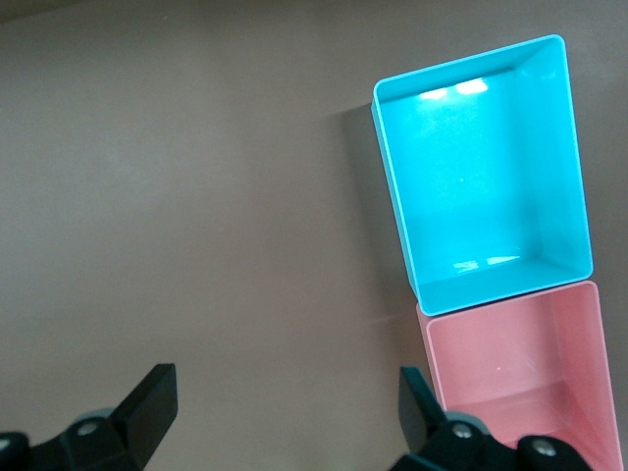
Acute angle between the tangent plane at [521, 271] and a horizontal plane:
85 degrees
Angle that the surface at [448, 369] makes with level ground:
0 degrees
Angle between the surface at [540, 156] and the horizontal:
84 degrees
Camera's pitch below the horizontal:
80 degrees
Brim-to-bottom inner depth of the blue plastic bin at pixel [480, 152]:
96mm
